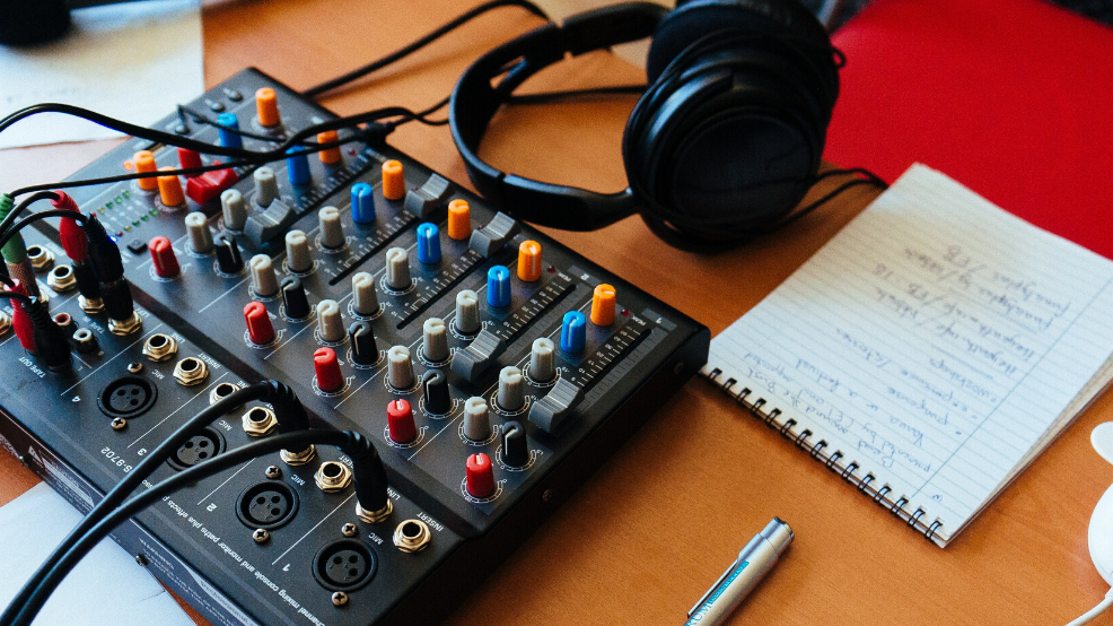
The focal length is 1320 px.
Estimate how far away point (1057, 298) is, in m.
0.69
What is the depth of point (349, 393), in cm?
61.1
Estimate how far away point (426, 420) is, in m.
0.60
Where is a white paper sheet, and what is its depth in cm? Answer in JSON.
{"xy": [73, 75], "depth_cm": 81.3}
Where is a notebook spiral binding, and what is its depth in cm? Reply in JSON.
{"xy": [833, 459], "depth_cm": 62.9}
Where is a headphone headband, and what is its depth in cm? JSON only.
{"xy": [519, 70], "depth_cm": 78.8}
